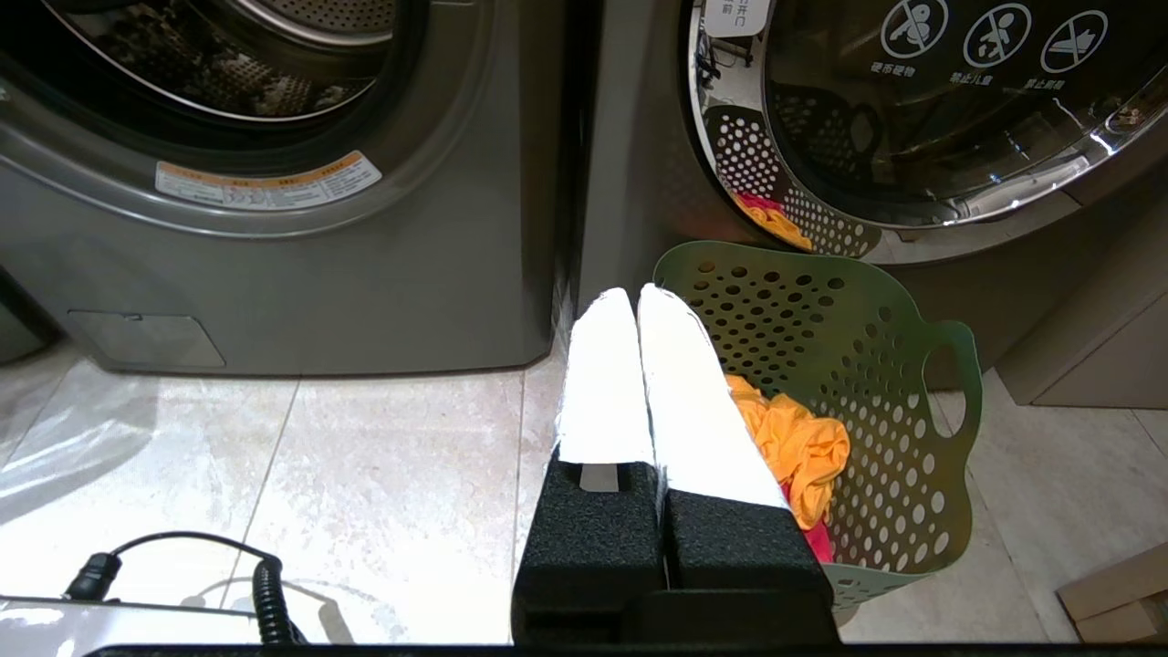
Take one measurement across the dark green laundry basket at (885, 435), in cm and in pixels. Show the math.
Real size: about 35.1 cm
Edge pixels: (783, 253), (955, 560)
Size in the image = sqrt((955 - 783)^2 + (560 - 253)^2) = 352 px
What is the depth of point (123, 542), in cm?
70.9
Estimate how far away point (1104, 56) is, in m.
0.526
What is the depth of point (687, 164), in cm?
60.6
